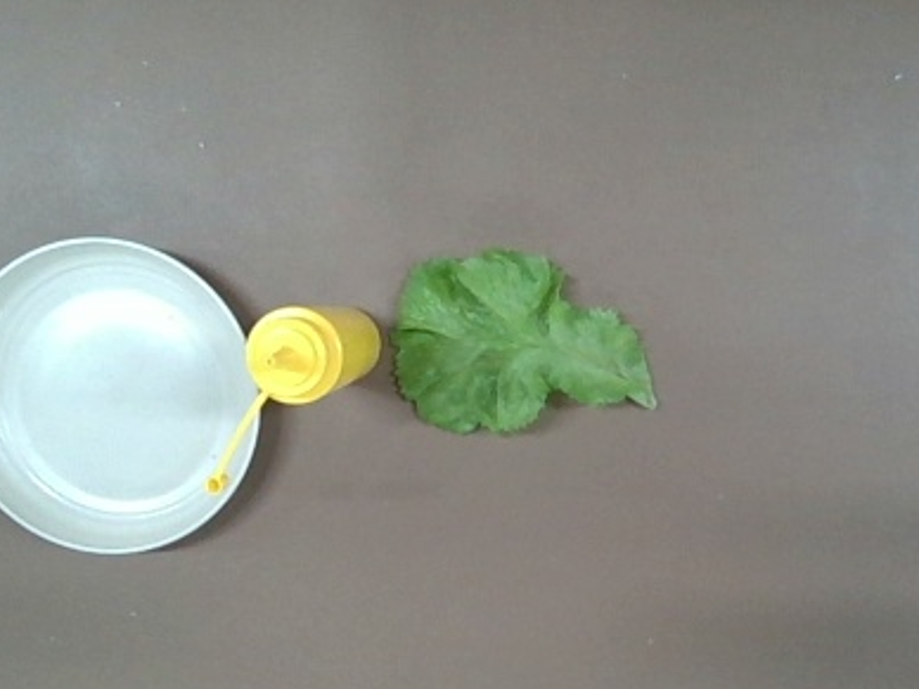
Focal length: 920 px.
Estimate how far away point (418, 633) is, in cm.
60.3
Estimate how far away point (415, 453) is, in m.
0.589
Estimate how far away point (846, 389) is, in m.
0.573
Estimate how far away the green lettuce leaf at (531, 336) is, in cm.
56.6
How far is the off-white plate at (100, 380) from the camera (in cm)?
58.1
